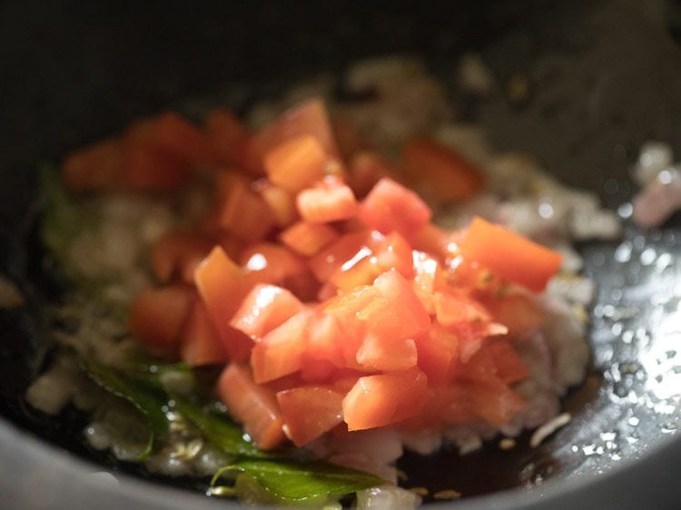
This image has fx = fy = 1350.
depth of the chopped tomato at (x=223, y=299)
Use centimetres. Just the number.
24.9
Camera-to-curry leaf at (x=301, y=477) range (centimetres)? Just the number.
23.1
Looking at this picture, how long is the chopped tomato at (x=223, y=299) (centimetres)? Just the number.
2.1
